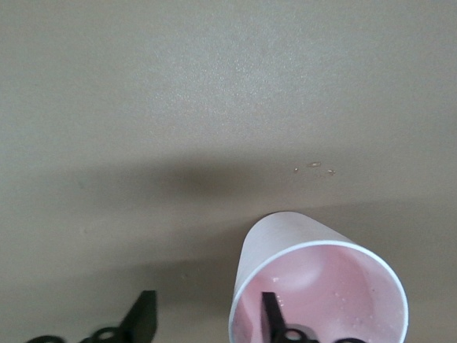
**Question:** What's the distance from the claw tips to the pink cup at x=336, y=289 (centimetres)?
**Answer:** 7.3

